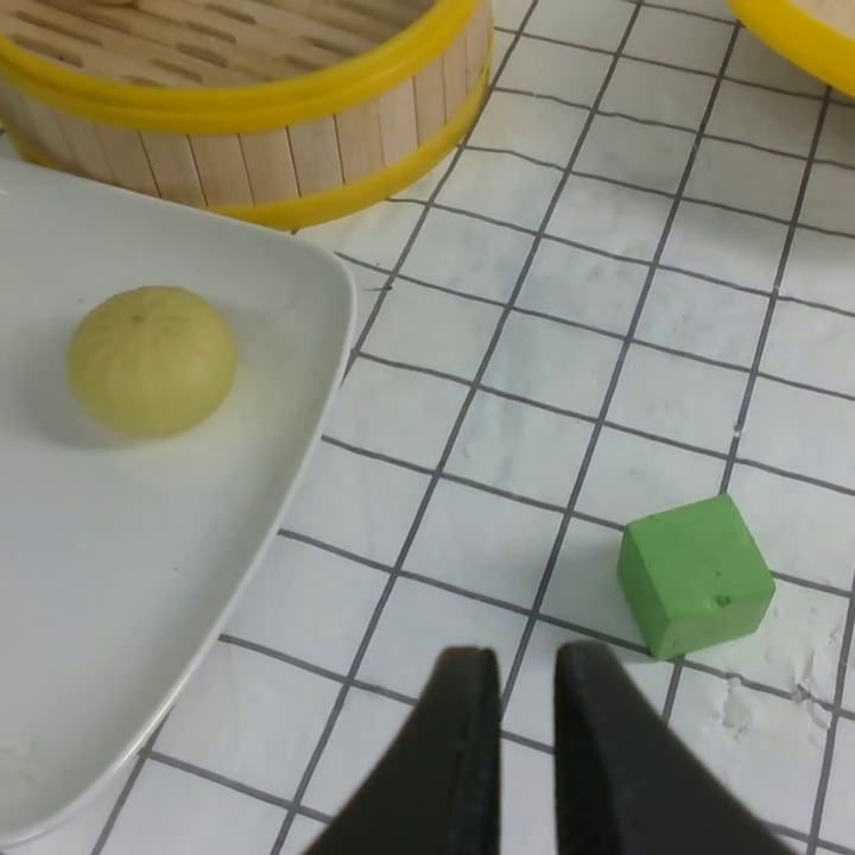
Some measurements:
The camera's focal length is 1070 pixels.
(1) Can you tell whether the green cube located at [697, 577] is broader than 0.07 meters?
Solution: no
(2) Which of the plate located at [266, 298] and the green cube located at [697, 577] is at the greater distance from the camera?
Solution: the plate
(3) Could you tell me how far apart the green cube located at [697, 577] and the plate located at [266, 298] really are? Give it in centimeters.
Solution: 19.3 centimeters
